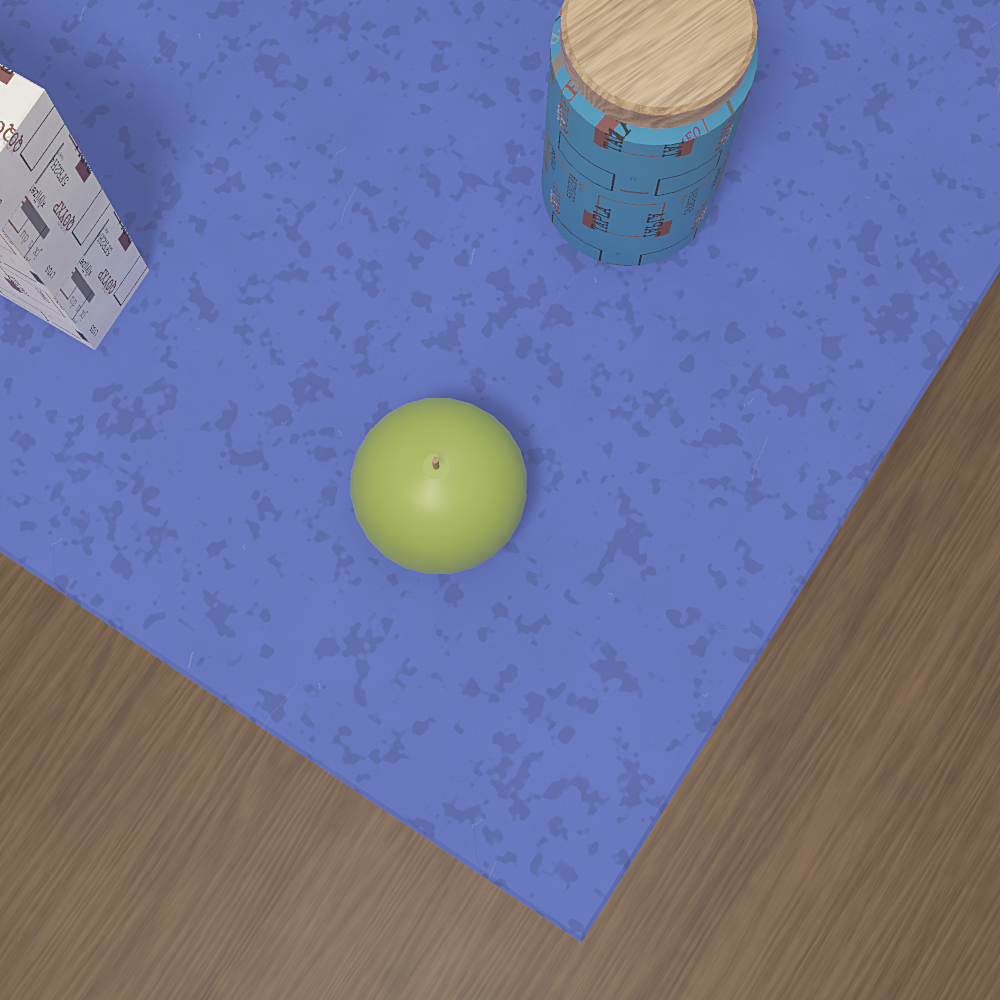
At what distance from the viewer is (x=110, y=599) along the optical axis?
2.249 feet

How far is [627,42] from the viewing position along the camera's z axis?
580mm

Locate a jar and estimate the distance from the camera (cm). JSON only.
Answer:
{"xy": [642, 120], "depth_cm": 58.1}

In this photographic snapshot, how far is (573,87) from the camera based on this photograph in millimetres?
594

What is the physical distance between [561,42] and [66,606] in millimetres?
1124

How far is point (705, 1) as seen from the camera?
583 millimetres

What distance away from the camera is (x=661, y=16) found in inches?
22.91

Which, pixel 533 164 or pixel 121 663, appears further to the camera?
pixel 121 663

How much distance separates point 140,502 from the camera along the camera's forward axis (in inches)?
27.35

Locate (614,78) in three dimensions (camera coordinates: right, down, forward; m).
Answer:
(0.040, -0.147, 0.577)

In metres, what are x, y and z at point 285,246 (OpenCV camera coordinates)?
(-0.093, -0.110, 0.720)

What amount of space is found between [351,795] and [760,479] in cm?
93.1

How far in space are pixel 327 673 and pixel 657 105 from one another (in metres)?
0.265

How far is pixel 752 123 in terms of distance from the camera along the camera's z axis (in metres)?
0.733

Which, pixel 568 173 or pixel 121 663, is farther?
pixel 121 663

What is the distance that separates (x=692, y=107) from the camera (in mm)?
576

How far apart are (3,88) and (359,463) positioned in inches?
7.56
